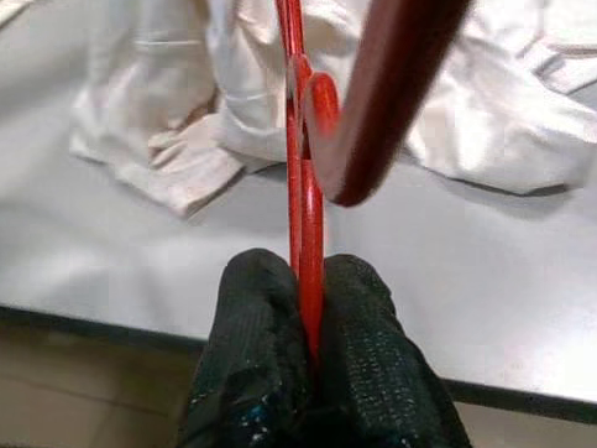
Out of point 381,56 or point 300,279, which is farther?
point 300,279

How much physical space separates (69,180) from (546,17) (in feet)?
1.255

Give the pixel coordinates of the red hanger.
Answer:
(297,135)

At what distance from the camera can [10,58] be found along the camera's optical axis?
458mm

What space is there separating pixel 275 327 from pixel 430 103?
0.892ft

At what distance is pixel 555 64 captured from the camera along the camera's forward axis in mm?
356

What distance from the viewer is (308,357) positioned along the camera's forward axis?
0.223 feet

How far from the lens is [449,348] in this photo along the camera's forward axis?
0.692ft

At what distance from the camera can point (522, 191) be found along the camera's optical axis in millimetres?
279

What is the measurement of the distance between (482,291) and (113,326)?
0.170m

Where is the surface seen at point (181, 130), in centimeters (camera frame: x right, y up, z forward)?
(-7.6, 6.0, 32.4)

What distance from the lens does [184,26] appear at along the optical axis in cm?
27.1

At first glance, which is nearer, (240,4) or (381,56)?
(381,56)

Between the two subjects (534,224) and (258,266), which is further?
(534,224)

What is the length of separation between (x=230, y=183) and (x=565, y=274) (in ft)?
0.588

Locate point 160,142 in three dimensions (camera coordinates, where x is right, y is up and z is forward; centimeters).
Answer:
(-8.8, 5.1, 31.6)

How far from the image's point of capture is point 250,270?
7.8 cm

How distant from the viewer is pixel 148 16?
0.265 meters
